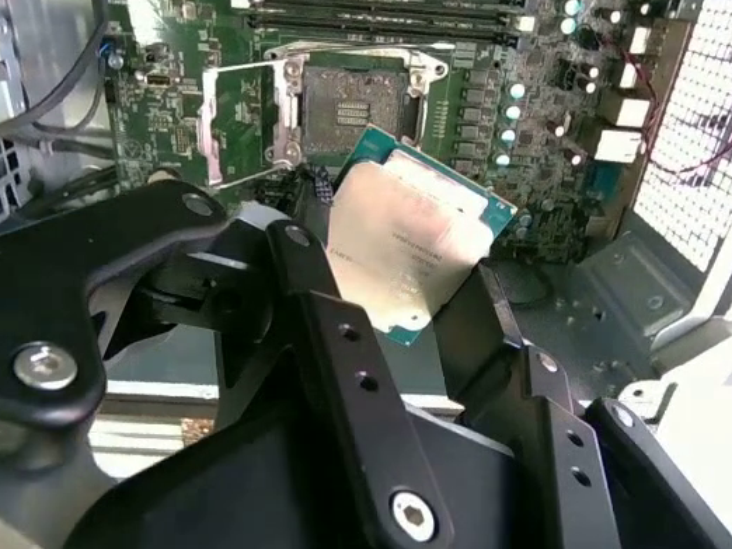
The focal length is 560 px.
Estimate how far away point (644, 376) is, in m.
0.24
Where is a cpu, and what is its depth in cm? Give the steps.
Location: (414, 238)
Edge pixels: (332, 200), (465, 279)
Apparent span = √((465 - 332)² + (279 - 200)²) = 155 px
True span ≈ 4.3 cm
Depth = focal length × true span / apparent span = 560 × 4.3 / 155 = 15.5 cm
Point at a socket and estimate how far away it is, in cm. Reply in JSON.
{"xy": [342, 104], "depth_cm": 32.1}
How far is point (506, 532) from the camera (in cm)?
7.8
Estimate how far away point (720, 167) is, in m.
0.24
